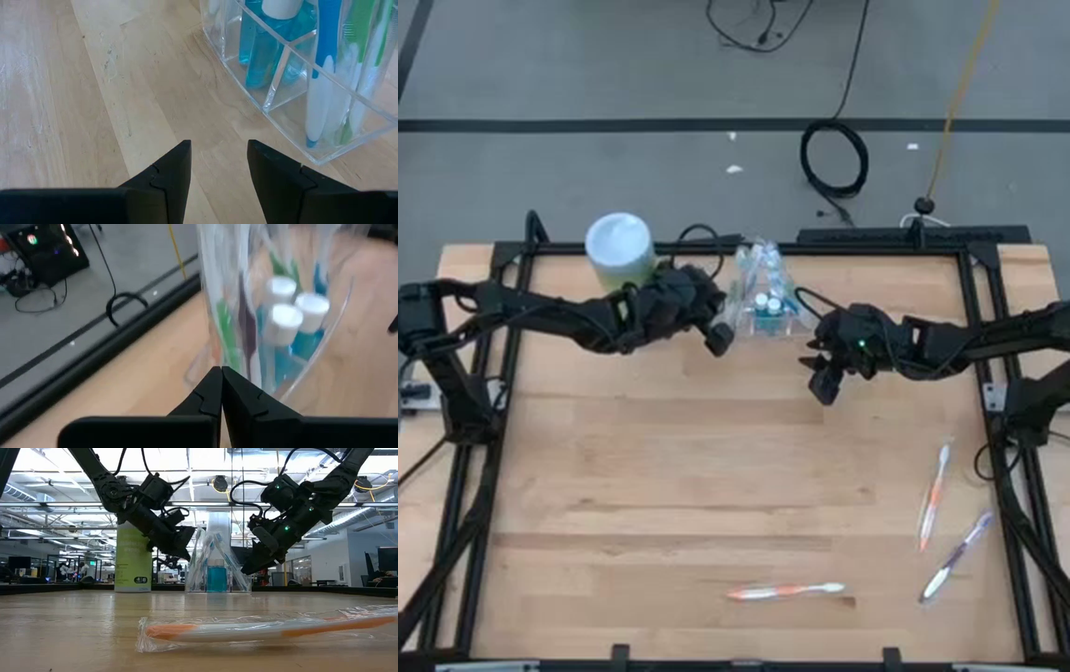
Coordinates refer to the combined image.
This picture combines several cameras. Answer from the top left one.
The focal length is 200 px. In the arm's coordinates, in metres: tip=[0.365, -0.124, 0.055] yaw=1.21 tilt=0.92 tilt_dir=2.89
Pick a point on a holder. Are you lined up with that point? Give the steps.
Holder: pixel (348, 140)
Spot straight below the gripper: (222, 173)
Gap right in the image ≈ 0.096 m
Gap up in the image ≈ 0.020 m
Image right, in the arm's axes = (cos(yaw), sin(yaw)) = (cos(1.21), sin(1.21)) = (0.353, 0.936)
Image up, in the arm's axes = (-sin(yaw), cos(yaw)) = (-0.936, 0.353)
Move = gap right × image right + gap up × image up = 0.096 × (0.353, 0.936) + 0.020 × (-0.936, 0.353) = (0.015, 0.097) m
Goal = tip + move = (0.365, -0.124) + (0.015, 0.097) = (0.380, -0.027) m
Length of the move = √(0.015² + 0.097²) = 0.098 m
Lined up (within 0.02 m)? 0.098 ≥ 0.02, so no
